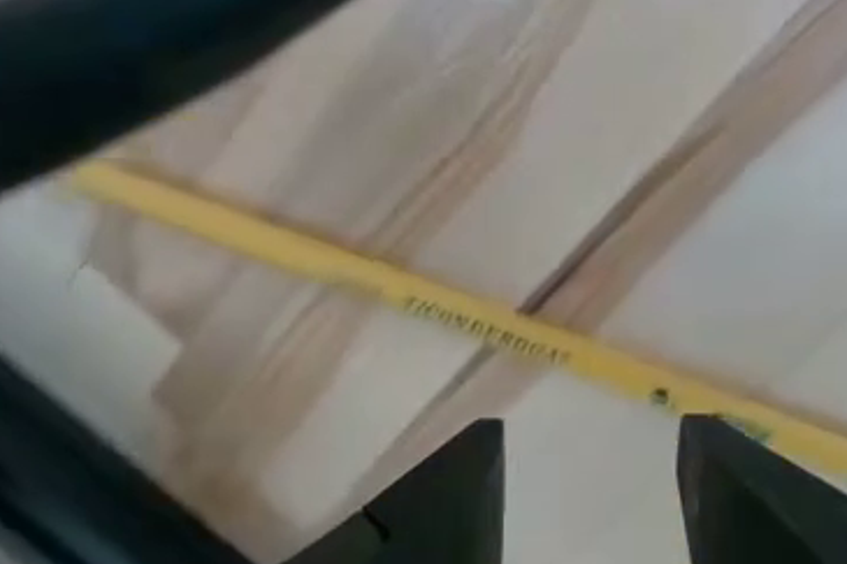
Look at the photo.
**Question:** If we only count the gripper's forward direction, how far is the yellow pencil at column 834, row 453 from the fingertips in inches? Just the number.
**Answer:** 1.2

**Question:** Follow the gripper's pointing line: does it get within 1 in of the yellow pencil? Return a boolean.
**Answer:** false

